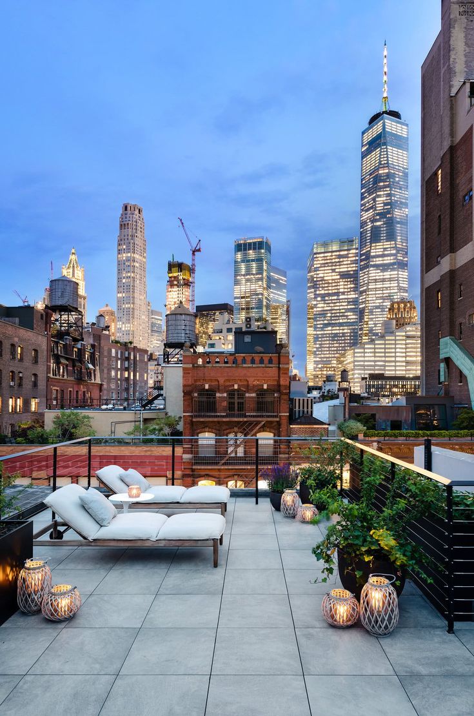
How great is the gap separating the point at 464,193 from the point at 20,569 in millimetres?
39486

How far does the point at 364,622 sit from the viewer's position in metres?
3.74

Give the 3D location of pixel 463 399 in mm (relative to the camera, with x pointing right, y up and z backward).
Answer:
(17378, -3169, -33469)

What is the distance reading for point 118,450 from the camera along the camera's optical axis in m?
28.8

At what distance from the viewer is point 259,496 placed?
28.2ft

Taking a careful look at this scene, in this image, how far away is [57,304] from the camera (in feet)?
178

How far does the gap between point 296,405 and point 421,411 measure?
15180 mm

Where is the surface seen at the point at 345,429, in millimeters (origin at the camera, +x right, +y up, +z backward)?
(7090, -4657, -28359)

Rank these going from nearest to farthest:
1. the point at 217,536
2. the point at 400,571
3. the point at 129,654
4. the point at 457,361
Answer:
the point at 129,654 < the point at 400,571 < the point at 217,536 < the point at 457,361

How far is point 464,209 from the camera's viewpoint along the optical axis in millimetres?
34500

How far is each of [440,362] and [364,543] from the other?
3766cm

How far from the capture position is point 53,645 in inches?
140

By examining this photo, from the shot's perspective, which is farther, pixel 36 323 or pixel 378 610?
pixel 36 323

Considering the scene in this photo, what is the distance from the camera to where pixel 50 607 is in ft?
12.8

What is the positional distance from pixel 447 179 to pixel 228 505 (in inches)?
1493

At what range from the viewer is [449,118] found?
120 ft

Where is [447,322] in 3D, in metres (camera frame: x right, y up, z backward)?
(17.39, 2.93, -36.06)

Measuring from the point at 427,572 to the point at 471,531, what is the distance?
82cm

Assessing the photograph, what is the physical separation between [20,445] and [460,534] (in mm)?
28938

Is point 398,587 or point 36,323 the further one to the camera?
point 36,323

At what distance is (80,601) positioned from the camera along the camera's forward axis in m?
4.14

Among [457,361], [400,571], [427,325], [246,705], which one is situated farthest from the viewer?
[427,325]

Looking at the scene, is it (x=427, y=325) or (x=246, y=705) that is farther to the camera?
(x=427, y=325)
